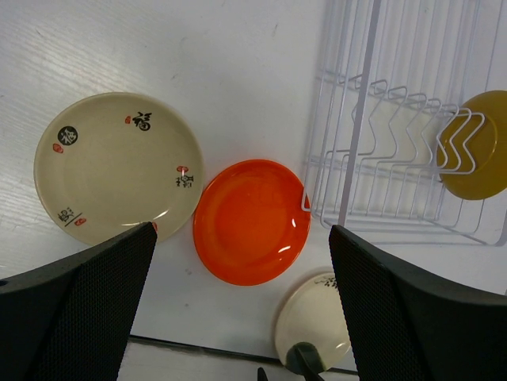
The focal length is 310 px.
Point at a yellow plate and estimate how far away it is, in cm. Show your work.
Position in the image: (485, 182)
Opposite edges: (471, 98), (471, 199)
Apparent size = 199 - 98 = 101 px
True size: about 14.1 cm
Depth = focal length * true size / apparent size = 310 * 14.1 / 101 = 43.3 cm
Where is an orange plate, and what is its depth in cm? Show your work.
Position in the image: (250, 222)
Opposite edges: (223, 279), (280, 165)
Apparent size = sqrt((280 - 223)^2 + (279 - 165)^2) = 127 px
True size: about 14.7 cm
Depth = focal length * true size / apparent size = 310 * 14.7 / 127 = 35.9 cm
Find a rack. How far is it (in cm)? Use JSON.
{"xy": [404, 63], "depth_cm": 43.7}
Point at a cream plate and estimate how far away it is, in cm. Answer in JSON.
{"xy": [119, 166], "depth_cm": 30.2}
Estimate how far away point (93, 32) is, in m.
0.280
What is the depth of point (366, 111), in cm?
41.9
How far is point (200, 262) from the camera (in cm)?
35.4
